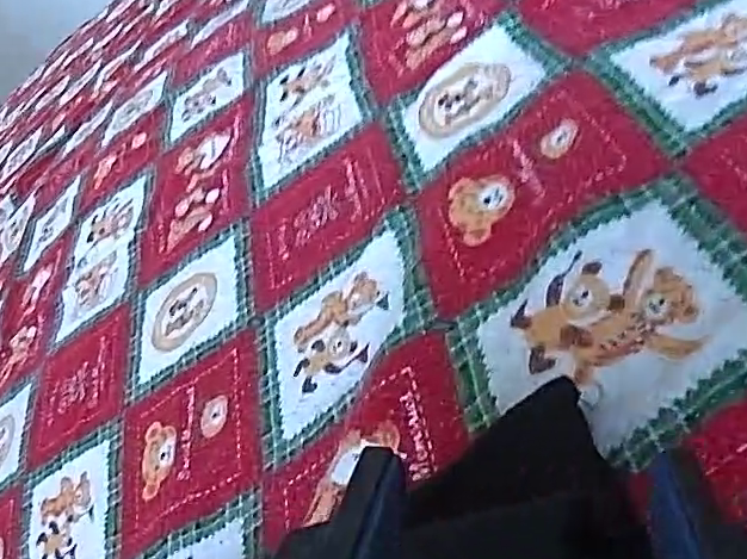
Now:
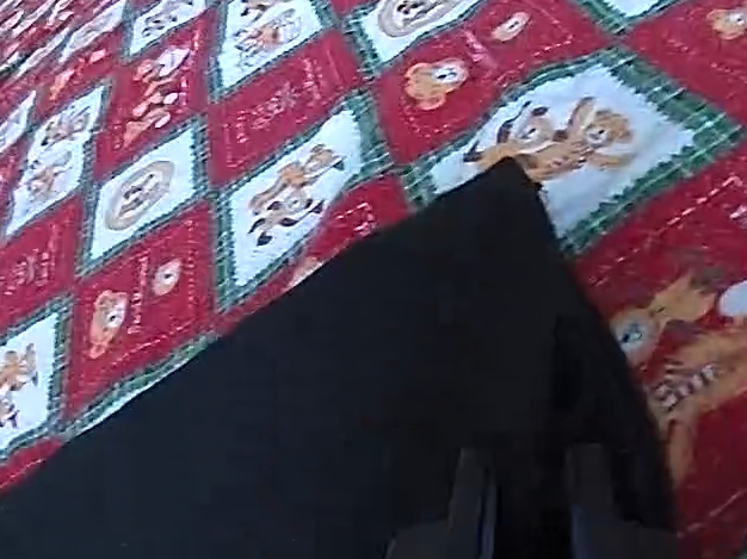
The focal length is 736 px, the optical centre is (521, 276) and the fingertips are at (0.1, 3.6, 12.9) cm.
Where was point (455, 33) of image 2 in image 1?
[500, 141]
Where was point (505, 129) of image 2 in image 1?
[555, 287]
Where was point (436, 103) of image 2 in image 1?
[481, 236]
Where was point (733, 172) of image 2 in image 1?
out of view
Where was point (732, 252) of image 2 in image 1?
out of view
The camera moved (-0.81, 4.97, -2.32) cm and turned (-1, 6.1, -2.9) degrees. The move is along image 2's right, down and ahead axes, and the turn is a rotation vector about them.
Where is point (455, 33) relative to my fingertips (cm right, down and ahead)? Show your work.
In image 1: (500, 141)
Lens distortion: too large to triangulate
Depth ~ 33.5 cm
Right of the camera ~ -3.1 cm
Down from the camera ~ -11.5 cm
From the fingertips = (right, down, depth) - fingertips = (-3.1, -11.5, 33.5) - (0.1, 3.6, 12.9) = (-3.2, -15.1, 20.6) cm
Is that point where the fingertips would close? no
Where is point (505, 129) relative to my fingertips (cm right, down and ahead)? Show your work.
In image 1: (555, 287)
Lens distortion: small
Corrected for the turn = (555, 287) rotated by (1, -6.1, 2.9) degrees = (476, 274)
Parallax in y = 274 - 129 = 145 px
Pixels from centre = 274 - 276 = -2 px
Depth = (focal length * move down - pixels from centre * move ahead) / parallax = (736 * 4.97 - (-2) * (-2.32)) / 145 = (3657.92 - 4.64) / 145 = 3653.28 / 145 = 25.2 cm
Right of the camera = (x - centre x) * depth / focal length = (505 - 521) * 25.2 / 736 = -0.5 cm
Down from the camera = (y - centre y) * depth / focal length = (129 - 276) * 25.2 / 736 = -5.0 cm
From the fingertips = (right, down, depth) - fingertips = (-0.5, -5.0, 25.2) - (0.1, 3.6, 12.9) = (-0.6, -8.6, 12.3) cm
Is that point where the fingertips would close? no
